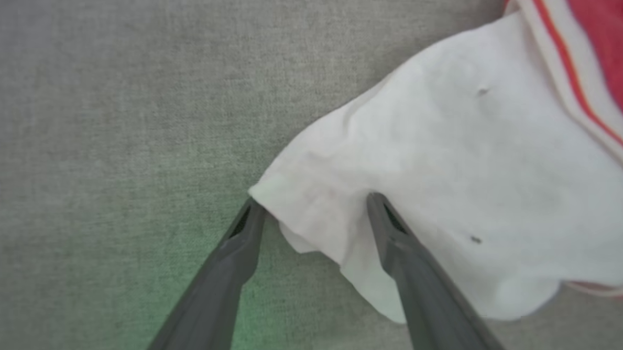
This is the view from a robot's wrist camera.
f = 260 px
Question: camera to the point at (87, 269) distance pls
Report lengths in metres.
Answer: 0.105 metres

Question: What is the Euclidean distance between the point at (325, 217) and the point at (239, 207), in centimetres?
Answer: 3.6 centimetres

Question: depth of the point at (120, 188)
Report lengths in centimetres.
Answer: 10.7 centimetres

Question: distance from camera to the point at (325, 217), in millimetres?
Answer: 100 millimetres

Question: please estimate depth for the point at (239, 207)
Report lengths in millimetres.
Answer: 108 millimetres

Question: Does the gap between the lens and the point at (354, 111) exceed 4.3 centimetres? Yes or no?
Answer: yes

